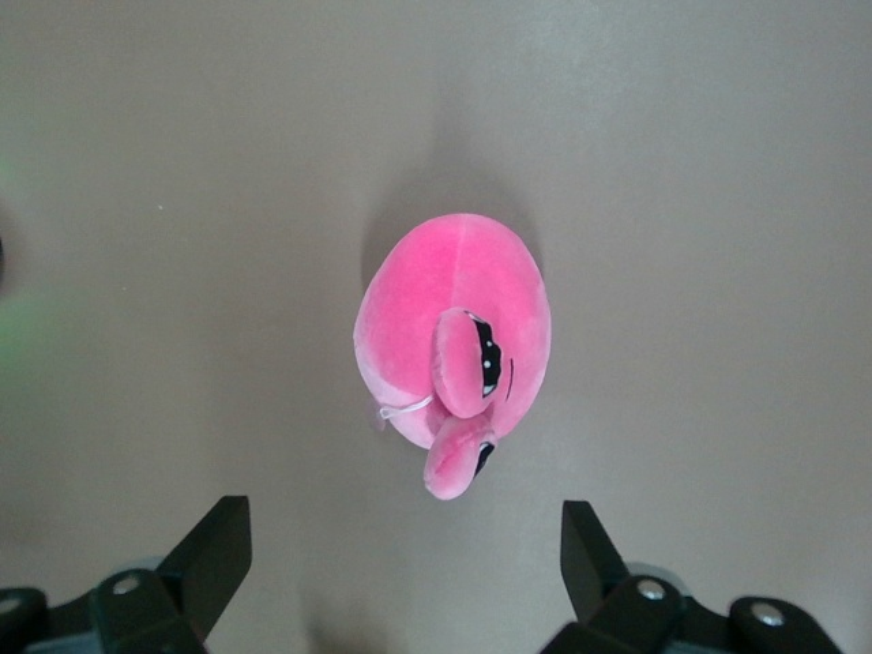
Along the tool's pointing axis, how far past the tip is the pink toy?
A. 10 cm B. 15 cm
B
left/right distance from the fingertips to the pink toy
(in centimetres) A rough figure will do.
2 cm right
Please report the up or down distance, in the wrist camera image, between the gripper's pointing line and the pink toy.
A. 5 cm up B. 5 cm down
A
